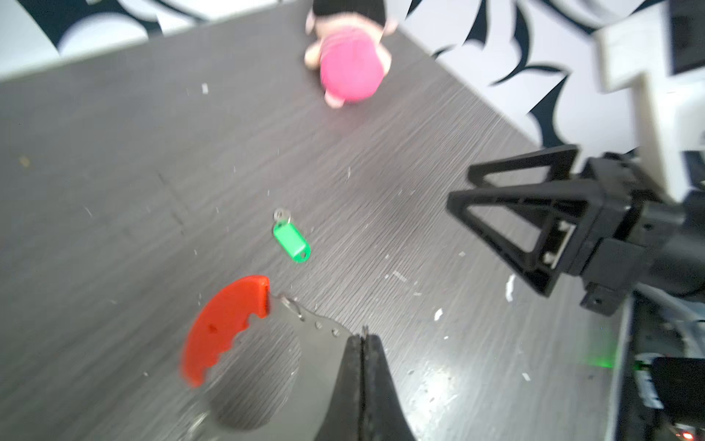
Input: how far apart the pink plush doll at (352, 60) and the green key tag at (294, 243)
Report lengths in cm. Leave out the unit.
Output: 23
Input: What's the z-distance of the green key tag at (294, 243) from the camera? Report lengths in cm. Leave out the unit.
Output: 26
